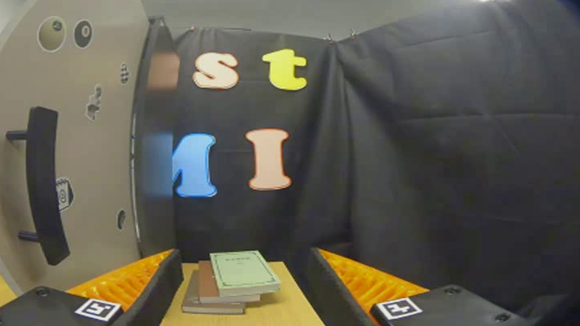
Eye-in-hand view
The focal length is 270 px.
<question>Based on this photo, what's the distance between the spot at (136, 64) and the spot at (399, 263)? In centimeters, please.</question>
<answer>around 95.2 cm</answer>
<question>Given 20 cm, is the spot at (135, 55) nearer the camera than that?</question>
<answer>no</answer>
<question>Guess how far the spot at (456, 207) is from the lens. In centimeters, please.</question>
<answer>around 62.1 cm</answer>
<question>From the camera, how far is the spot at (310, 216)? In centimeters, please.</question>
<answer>around 102.9 cm</answer>
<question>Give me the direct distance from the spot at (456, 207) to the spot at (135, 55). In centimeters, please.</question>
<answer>around 86.7 cm</answer>
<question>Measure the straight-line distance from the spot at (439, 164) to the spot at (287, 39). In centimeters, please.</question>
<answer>around 86.6 cm</answer>
